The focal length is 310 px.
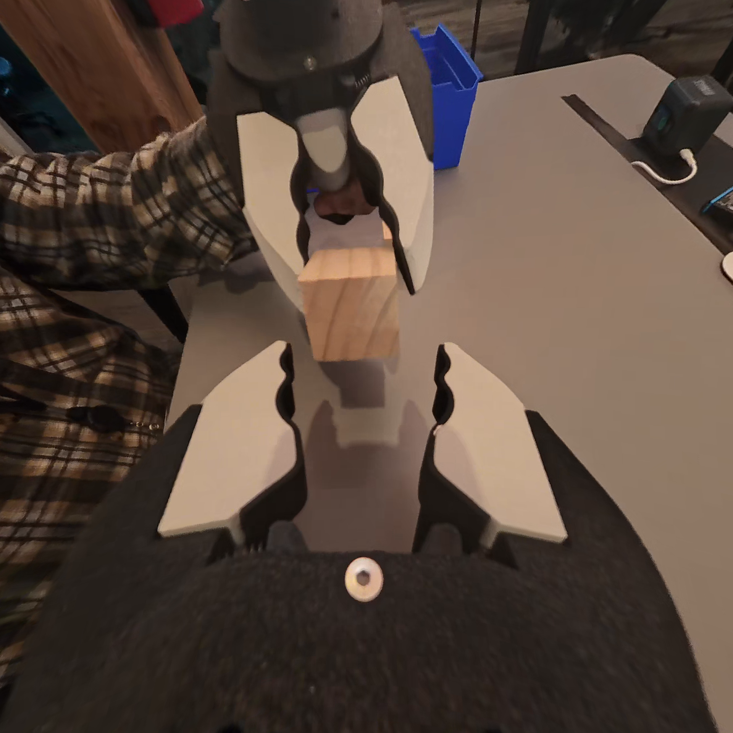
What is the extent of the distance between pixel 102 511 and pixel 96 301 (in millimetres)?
1908

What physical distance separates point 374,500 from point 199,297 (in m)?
0.313

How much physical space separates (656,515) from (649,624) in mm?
237

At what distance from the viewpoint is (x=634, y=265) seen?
0.324 metres

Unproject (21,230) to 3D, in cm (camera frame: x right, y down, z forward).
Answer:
(-32.5, -12.9, 29.0)

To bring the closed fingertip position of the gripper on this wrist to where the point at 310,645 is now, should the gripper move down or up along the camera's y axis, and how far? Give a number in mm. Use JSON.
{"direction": "down", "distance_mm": 47}

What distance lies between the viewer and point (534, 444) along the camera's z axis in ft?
0.259

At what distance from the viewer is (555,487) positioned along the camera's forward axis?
0.224 ft

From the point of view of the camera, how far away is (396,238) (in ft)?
0.455

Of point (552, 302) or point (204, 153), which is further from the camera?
point (552, 302)

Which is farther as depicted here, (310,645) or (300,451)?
(300,451)

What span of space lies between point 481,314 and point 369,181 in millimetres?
202

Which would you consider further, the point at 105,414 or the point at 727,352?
the point at 105,414

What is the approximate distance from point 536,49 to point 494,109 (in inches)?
31.17

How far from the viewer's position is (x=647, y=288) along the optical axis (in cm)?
30.7

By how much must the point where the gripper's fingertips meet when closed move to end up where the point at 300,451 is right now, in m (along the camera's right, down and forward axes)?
(-0.016, 0.030, -0.067)

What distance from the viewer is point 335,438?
0.269 m

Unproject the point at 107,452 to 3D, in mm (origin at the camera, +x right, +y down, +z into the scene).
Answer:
(-272, 91, 323)

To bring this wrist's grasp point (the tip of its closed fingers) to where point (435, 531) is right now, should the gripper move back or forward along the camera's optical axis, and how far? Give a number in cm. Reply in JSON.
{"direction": "back", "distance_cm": 8.4}

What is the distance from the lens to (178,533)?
0.059 m

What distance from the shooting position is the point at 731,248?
320 millimetres

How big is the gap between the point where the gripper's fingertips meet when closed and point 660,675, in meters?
0.121

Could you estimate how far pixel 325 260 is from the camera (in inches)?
5.25

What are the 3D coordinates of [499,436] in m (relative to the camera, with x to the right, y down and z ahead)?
(0.035, 0.018, 0.081)

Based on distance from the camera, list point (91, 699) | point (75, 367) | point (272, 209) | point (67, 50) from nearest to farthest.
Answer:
point (91, 699)
point (272, 209)
point (75, 367)
point (67, 50)

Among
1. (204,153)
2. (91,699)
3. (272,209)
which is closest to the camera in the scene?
(91,699)

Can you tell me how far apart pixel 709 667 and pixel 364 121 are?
1.129 feet
